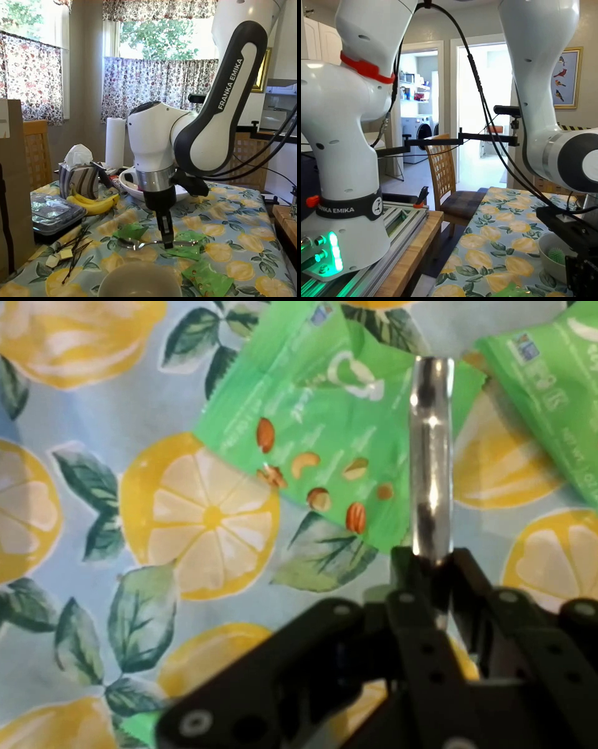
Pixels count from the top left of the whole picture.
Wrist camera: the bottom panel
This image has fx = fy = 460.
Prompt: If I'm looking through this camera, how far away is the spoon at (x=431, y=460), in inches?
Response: 6.1 in

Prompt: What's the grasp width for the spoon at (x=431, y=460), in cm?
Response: 1.4 cm

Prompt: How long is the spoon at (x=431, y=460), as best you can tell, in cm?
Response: 7.3 cm

